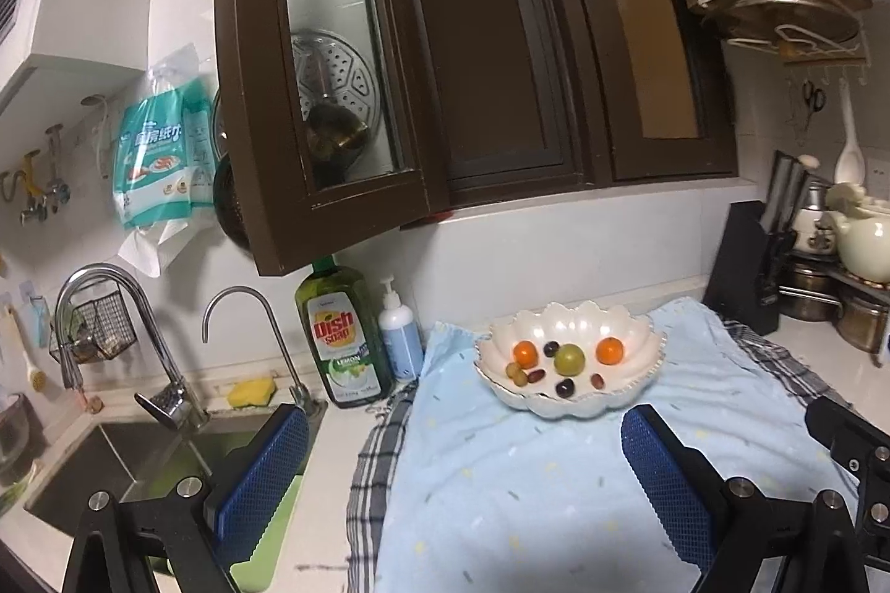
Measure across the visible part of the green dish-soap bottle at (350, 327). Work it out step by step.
Physical span ≈ 11.0 cm
Edges: (308, 341), (376, 320)
Span in the image = √((376 - 308)² + (341 - 320)²) = 71 px
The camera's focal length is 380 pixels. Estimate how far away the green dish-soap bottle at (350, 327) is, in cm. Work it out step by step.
Distance = focal length × physical span / span in the image = 380 × 11.0 / 71 = 58.9 cm
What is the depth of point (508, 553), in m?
0.306
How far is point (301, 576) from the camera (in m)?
0.293
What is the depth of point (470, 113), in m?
0.705
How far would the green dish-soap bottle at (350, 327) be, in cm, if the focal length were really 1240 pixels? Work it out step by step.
Distance = focal length × physical span / span in the image = 1240 × 11.0 / 71 = 192.1 cm
